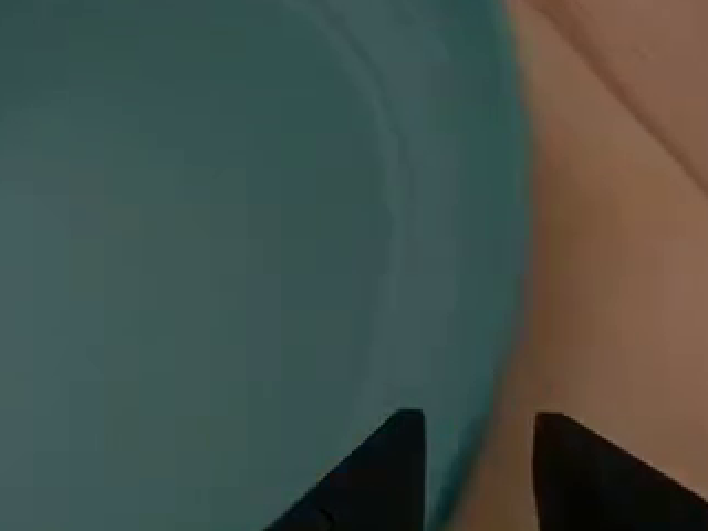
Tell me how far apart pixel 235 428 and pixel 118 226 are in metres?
0.060

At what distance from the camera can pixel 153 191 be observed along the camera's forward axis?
0.593 ft

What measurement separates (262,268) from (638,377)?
84 mm

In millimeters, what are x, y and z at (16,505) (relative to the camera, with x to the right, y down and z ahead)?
(-76, 55, 167)

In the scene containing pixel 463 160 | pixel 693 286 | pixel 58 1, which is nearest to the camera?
pixel 693 286

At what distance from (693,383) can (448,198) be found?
0.062m

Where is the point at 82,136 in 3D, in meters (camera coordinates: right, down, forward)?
(-0.068, -0.032, 0.193)

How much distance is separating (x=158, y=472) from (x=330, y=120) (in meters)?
0.087

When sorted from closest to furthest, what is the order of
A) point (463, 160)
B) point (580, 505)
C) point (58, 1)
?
point (580, 505), point (463, 160), point (58, 1)

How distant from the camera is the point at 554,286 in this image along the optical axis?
0.468ft

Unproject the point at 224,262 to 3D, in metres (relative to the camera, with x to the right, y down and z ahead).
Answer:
(-0.029, 0.000, 0.168)

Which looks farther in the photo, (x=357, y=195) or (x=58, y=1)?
(x=58, y=1)

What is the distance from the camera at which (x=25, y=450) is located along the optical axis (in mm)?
171

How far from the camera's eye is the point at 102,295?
177 mm

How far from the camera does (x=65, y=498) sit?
16.4cm

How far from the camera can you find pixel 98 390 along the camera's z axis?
17.0 cm

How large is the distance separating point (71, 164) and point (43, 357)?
0.162 ft

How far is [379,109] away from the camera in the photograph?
0.164m

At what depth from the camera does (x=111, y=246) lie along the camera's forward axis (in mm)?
180

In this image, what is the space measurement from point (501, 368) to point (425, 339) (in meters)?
0.016

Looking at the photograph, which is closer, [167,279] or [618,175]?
[618,175]

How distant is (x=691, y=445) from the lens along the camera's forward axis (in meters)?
0.123

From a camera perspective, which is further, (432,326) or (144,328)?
(144,328)
